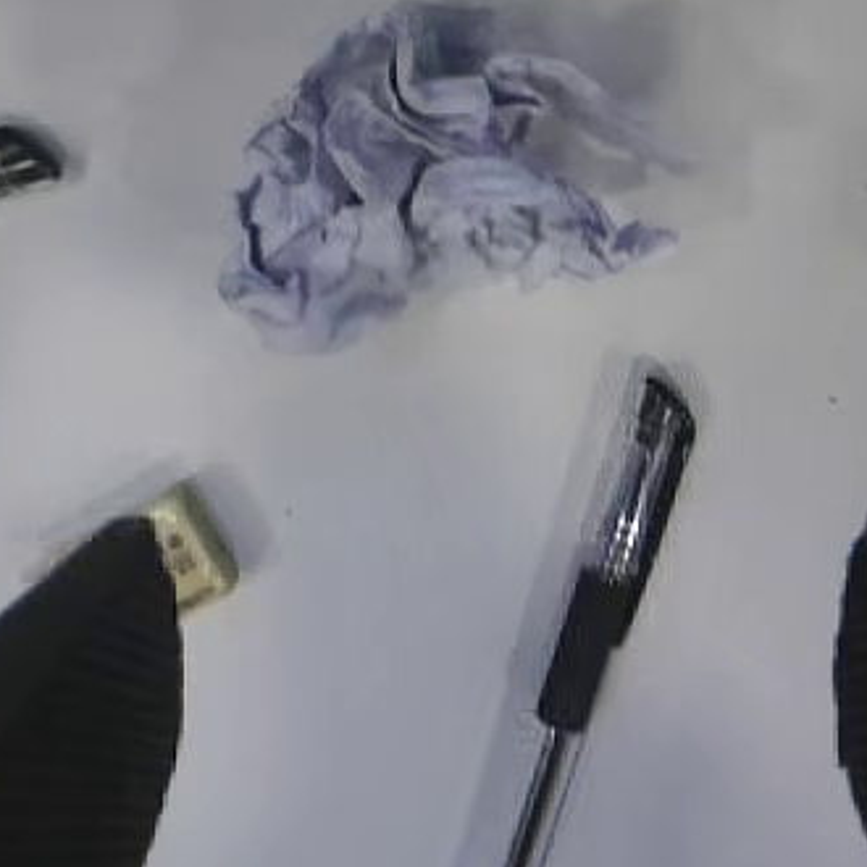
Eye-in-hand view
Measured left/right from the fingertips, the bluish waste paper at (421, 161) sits 0.012 meters left.
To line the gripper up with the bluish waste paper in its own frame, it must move 0.005 meters up.
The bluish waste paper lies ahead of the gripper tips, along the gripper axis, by 0.097 meters.
